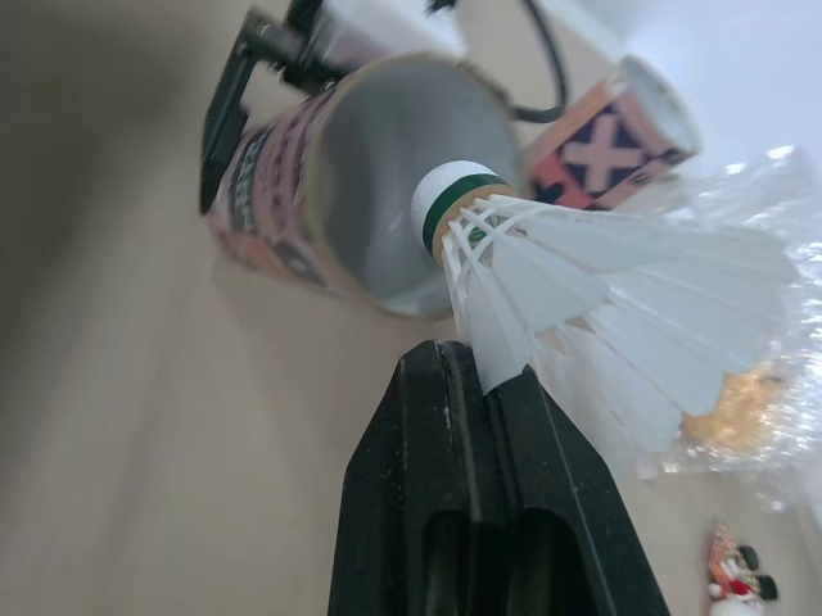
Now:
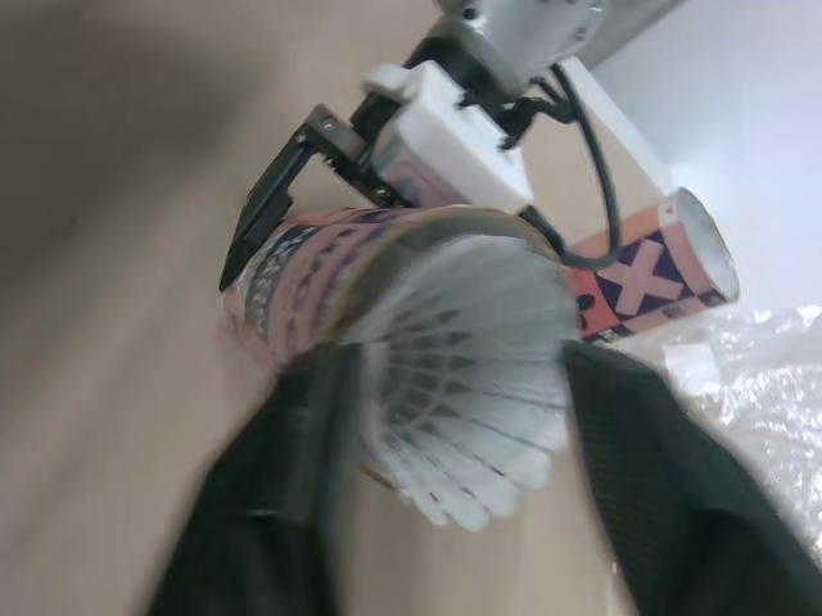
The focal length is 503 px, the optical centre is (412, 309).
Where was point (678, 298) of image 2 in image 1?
[642, 163]
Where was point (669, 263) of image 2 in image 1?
[627, 131]
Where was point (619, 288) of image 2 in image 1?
[585, 167]
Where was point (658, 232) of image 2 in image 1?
[612, 104]
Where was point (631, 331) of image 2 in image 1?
[606, 208]
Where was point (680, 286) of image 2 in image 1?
[641, 151]
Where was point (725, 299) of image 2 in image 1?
[687, 154]
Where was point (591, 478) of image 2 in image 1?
on the gripper
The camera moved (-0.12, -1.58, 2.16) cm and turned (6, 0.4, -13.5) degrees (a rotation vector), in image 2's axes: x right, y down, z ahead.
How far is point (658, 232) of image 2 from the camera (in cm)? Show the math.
In image 1: (612, 104)
Lens distortion: small
With the camera's turn undone = (612, 104) rotated by (-6, -0.4, 13.5) degrees = (637, 213)
Parallax in x = 637 − 658 = -21 px
Pixels from centre = 637 − 412 = 225 px
Depth = (focal length × move right − pixels from centre × move ahead) / parallax = (503 × (-0.12) − 225 × 2.16) / (-21) = (-60.36 − 486) / (-21) = -546.36 / (-21) = 26.0 cm
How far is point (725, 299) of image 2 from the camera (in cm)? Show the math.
In image 1: (687, 154)
Lens distortion: small
With the camera's turn undone = (687, 154) rotated by (-6, -0.4, 13.5) degrees = (699, 276)
Parallax in x = 699 − 725 = -26 px
Pixels from centre = 699 − 412 = 287 px
Depth = (focal length × move right − pixels from centre × move ahead) / parallax = (503 × (-0.12) − 287 × 2.16) / (-26) = (-60.36 − 619.92) / (-26) = -680.28 / (-26) = 26.2 cm
